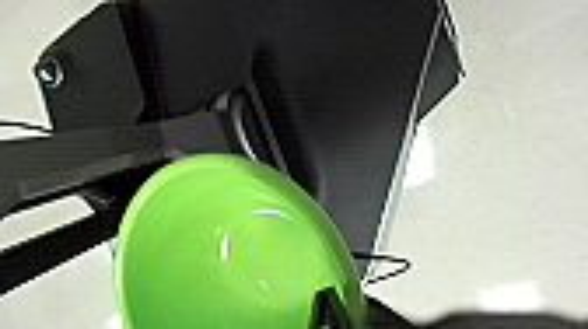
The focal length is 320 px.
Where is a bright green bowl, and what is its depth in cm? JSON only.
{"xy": [232, 250], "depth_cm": 18.0}
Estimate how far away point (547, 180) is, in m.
0.609
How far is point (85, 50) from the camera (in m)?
0.530
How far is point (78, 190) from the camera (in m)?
0.297
